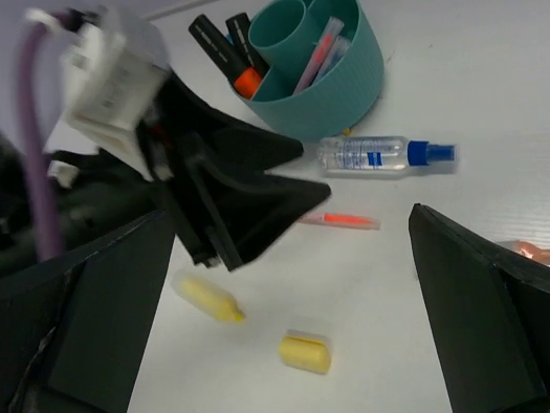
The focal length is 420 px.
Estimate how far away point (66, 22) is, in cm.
18.1
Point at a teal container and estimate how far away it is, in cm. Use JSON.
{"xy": [325, 114], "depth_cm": 38.8}
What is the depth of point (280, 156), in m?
0.32
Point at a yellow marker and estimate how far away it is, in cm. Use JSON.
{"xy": [199, 291], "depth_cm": 41.6}
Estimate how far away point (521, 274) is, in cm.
8.4
